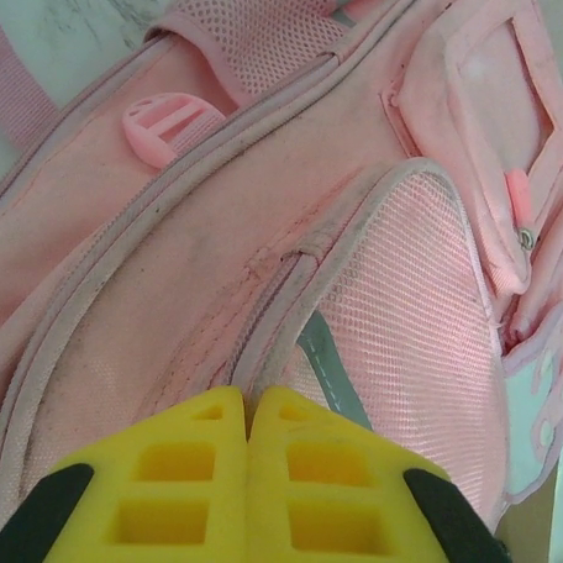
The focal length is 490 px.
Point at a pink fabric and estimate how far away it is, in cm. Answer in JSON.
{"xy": [6, 87], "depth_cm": 18.4}
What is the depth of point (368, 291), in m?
0.129
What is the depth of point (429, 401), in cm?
15.9
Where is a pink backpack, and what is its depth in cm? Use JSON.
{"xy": [322, 193], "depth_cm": 14.2}
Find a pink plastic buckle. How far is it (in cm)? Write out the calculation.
Location: (163, 124)
Endpoints: (132, 147), (200, 98)
Span in the image = √((200 − 132)² + (147 − 98)²) = 84 px
Physical span ≈ 3.0 cm
Depth = focal length × physical span ÷ span in the image = 490 × 3.0 ÷ 84 = 17.5 cm
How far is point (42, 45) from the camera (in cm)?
19.2
